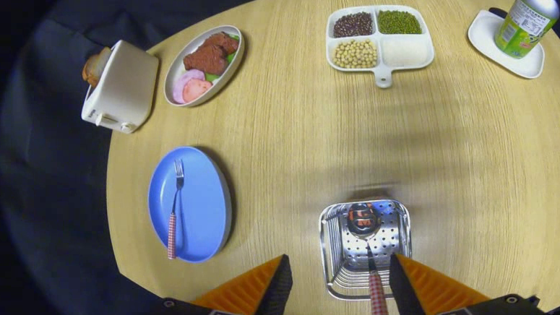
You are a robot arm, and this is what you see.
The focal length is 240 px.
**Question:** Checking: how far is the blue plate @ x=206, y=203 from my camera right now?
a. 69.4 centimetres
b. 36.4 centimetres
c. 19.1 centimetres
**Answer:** b

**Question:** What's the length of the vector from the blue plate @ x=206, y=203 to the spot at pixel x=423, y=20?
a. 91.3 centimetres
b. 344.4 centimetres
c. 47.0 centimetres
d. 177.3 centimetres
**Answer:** c

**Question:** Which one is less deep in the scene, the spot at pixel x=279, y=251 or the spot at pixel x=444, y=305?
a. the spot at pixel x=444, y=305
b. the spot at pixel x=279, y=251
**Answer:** a

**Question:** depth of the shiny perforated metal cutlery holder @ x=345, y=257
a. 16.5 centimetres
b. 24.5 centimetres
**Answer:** b

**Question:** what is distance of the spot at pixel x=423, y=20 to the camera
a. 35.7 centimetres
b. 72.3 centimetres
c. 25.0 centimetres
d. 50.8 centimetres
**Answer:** c

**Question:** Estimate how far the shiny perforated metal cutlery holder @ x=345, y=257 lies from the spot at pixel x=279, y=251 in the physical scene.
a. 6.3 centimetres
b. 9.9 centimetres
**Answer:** b

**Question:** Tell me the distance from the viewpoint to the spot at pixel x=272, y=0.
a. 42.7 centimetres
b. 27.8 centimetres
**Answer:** a

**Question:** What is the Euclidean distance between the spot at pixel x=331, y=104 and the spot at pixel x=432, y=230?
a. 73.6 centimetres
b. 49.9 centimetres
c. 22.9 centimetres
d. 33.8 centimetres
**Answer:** c

